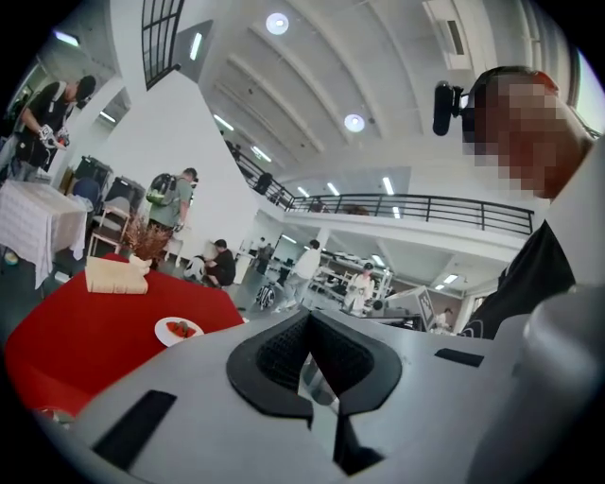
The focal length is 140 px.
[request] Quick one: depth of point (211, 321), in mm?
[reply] It's roughly 446mm from the lens.
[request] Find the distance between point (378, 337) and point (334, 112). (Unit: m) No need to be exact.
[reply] Estimated: 5.68m.
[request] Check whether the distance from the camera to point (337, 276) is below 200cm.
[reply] no
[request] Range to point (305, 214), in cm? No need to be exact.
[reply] That's 481cm.
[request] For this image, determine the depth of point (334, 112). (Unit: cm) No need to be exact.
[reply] Point (334, 112) sits about 372cm away.
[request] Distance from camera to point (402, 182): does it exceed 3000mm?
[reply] yes
